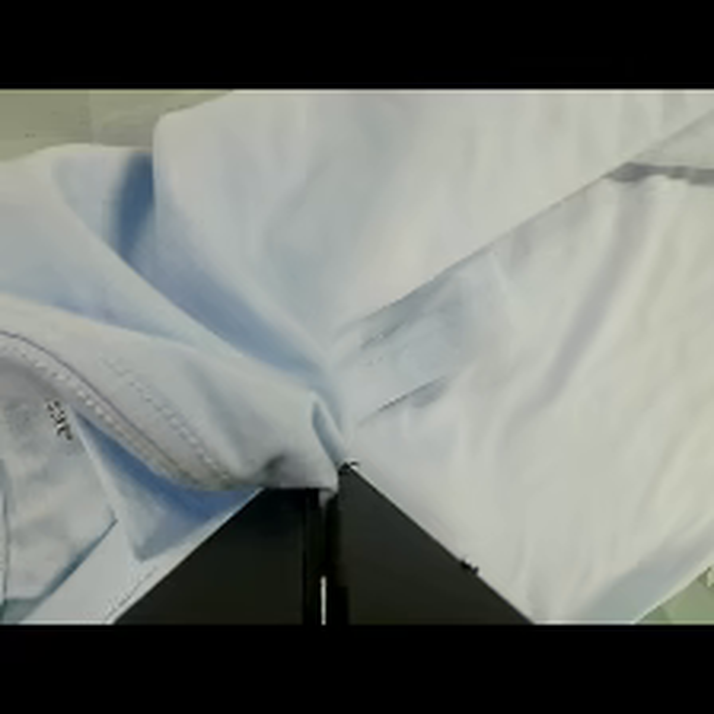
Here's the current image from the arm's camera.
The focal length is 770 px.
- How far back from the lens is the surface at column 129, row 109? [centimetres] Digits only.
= 21.6
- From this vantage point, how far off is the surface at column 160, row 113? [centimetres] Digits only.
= 21.9
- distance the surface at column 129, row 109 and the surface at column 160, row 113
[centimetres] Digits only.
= 0.9
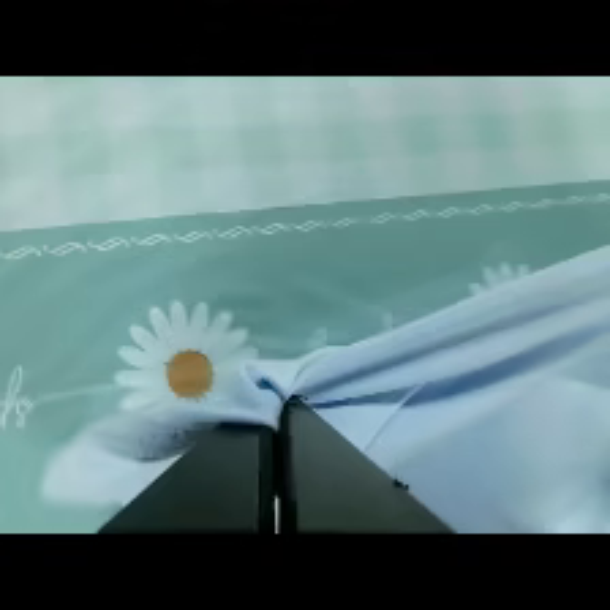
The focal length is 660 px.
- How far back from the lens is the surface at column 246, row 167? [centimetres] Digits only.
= 56.5
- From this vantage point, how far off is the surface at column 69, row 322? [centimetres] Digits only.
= 51.4
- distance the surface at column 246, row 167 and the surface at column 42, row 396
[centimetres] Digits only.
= 25.2
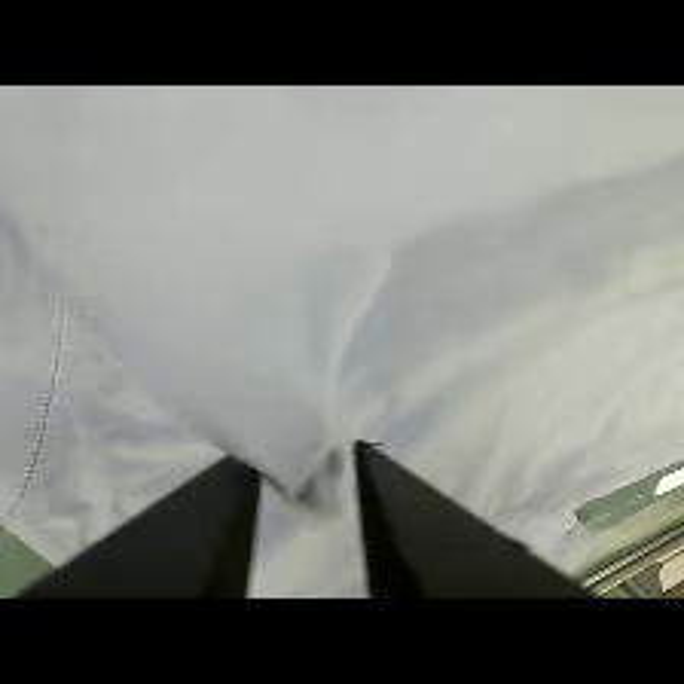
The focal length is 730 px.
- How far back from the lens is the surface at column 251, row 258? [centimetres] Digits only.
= 23.8
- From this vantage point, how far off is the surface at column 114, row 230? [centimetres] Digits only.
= 21.0
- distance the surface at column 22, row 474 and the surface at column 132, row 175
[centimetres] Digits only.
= 10.8
